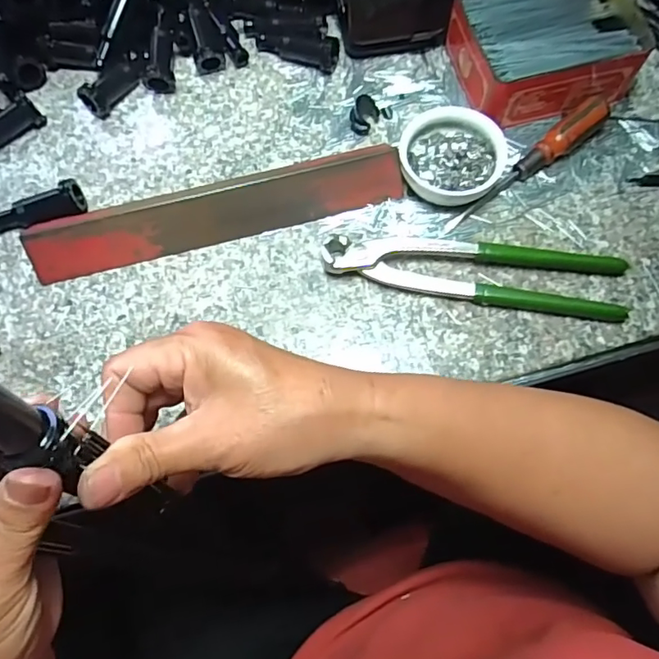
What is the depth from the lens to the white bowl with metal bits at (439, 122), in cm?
38.3
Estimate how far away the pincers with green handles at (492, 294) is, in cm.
36.4
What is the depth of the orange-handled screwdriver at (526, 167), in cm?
38.0
